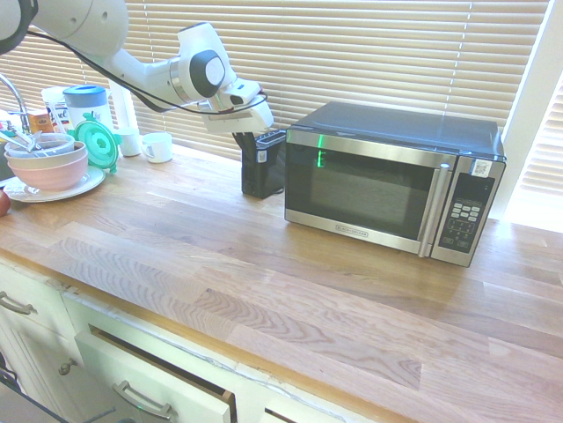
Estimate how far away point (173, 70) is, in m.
0.67
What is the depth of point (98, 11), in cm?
46.2
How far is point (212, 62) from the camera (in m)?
0.68
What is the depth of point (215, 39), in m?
0.72
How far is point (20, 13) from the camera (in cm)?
35.2
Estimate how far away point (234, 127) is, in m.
0.86
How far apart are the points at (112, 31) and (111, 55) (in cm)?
5.7
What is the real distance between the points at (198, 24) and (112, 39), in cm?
24.5
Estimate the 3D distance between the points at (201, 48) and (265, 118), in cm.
19.5
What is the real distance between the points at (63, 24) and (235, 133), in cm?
46.5
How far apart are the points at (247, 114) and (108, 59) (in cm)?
32.2
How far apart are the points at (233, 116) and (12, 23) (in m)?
0.52
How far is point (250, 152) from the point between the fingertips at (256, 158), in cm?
3.1
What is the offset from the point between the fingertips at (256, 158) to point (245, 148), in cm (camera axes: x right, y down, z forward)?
-2.6, -2.1, -2.6
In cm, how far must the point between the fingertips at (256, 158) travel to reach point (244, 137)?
7.6
